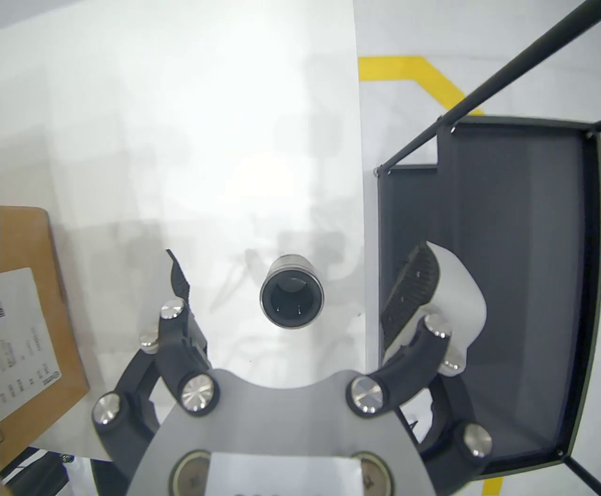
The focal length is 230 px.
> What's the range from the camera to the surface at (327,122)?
Around 234 mm
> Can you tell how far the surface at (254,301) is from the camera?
Around 252 mm
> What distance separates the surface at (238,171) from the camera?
Around 242 mm
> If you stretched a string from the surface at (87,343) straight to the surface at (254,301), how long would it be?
Around 217 mm
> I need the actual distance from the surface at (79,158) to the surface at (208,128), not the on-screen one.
Around 156 mm
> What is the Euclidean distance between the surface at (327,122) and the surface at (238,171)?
Around 108 mm
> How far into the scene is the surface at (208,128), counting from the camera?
Around 240 mm
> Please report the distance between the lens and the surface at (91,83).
Around 240 mm
